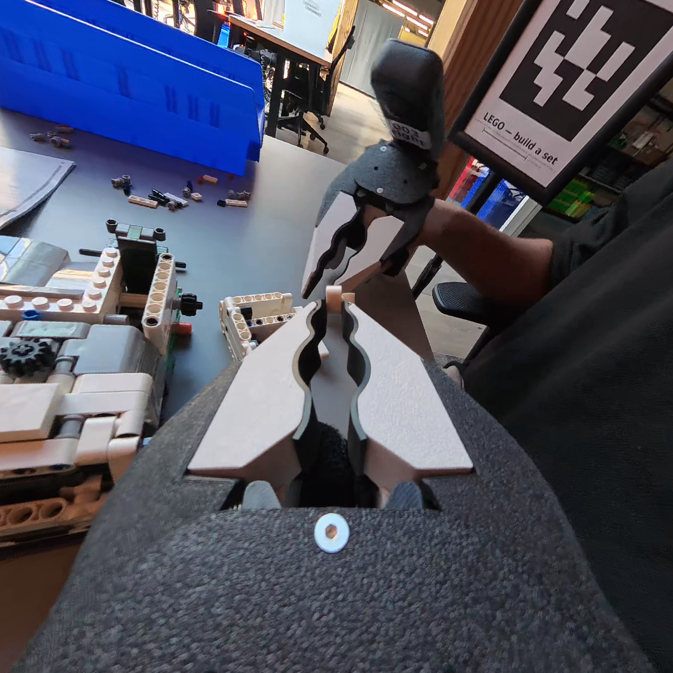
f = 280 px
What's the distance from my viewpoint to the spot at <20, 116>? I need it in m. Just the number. 0.316
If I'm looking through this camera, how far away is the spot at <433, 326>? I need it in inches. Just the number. 63.3
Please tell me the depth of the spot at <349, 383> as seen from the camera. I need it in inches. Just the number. 8.7
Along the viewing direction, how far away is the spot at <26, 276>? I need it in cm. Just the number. 12.5
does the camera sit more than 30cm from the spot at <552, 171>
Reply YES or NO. YES.
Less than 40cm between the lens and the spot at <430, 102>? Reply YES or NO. YES.
